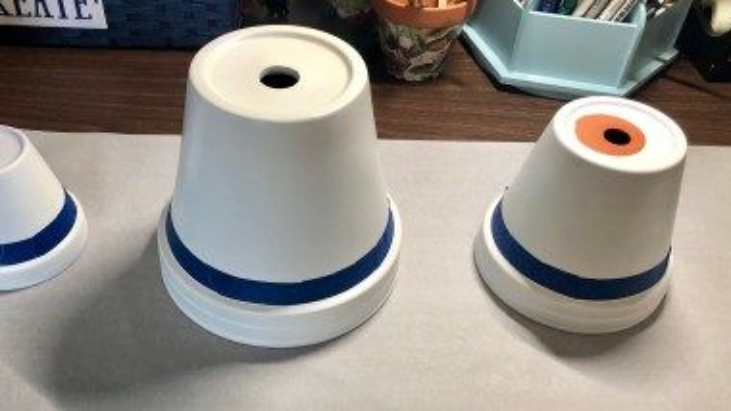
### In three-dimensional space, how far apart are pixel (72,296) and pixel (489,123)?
~35.5 centimetres.

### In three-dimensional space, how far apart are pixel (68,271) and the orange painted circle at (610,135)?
~36.5 centimetres.

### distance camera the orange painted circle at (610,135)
~70.0 centimetres.

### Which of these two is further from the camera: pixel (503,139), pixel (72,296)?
Pixel (503,139).

